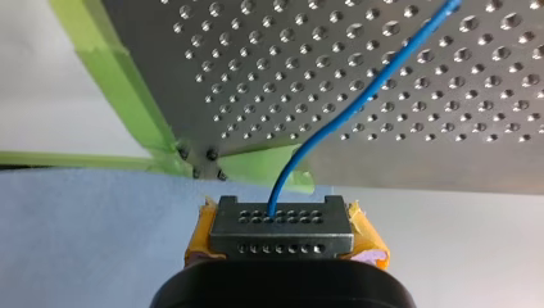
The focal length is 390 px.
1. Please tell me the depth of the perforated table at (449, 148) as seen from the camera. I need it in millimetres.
Depth: 286 millimetres.
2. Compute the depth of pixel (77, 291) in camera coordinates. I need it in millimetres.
That's 576 millimetres.
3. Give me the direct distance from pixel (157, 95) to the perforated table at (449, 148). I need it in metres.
About 0.226 metres, straight-line.
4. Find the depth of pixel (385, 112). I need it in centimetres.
Roughly 27.1 centimetres from the viewpoint.
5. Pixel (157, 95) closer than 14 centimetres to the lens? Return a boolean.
false
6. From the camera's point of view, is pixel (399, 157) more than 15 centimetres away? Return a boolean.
true
